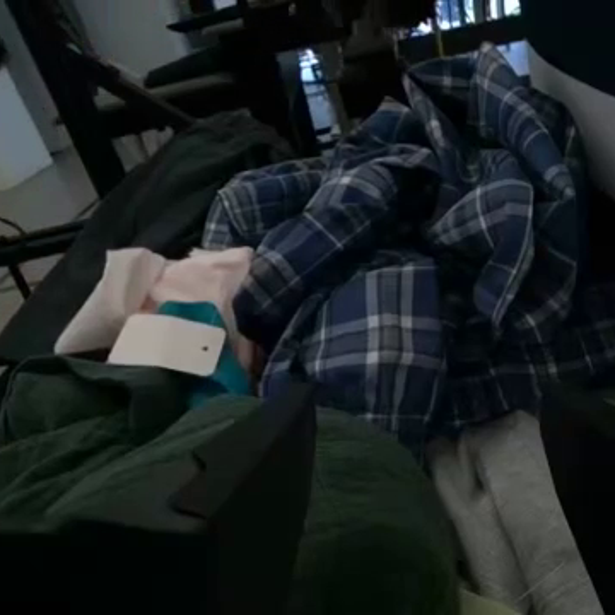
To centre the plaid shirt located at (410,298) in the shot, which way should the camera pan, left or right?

right

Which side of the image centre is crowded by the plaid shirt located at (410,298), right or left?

right

